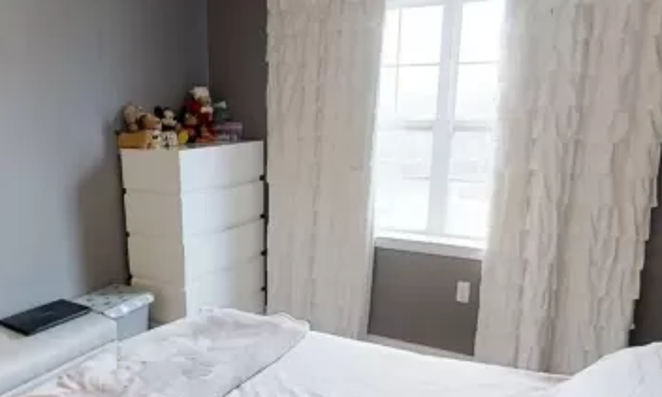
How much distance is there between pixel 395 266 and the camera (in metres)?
3.35

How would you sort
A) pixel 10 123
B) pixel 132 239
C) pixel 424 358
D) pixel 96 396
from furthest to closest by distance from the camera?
pixel 132 239 → pixel 10 123 → pixel 424 358 → pixel 96 396

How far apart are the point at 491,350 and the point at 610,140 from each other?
44.5 inches

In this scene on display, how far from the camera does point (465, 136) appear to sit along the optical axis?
10.5 feet

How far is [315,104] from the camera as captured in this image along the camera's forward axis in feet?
11.0

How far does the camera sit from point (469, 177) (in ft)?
10.6

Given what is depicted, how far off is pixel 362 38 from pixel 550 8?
0.88 m

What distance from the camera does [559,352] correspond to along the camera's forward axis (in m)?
2.95

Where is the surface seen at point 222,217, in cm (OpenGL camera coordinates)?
(-62, -12, -326)

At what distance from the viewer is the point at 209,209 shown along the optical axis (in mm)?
3151

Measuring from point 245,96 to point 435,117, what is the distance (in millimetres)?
1128

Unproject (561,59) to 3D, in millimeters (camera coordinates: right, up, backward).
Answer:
(988, 584, -2829)

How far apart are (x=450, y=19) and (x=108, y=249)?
2114mm

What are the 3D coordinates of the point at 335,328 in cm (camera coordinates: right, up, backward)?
(2, -77, -339)

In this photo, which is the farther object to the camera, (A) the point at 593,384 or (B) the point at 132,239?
(B) the point at 132,239

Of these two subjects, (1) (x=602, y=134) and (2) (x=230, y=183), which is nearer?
(1) (x=602, y=134)

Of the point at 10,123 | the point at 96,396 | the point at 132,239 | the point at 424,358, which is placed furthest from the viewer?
the point at 132,239

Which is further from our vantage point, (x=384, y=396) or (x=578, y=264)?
(x=578, y=264)

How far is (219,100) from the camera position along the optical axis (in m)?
3.66

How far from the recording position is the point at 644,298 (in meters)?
2.86

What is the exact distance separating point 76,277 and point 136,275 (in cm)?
36

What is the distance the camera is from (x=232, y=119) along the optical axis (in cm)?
363

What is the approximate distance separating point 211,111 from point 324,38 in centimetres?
77
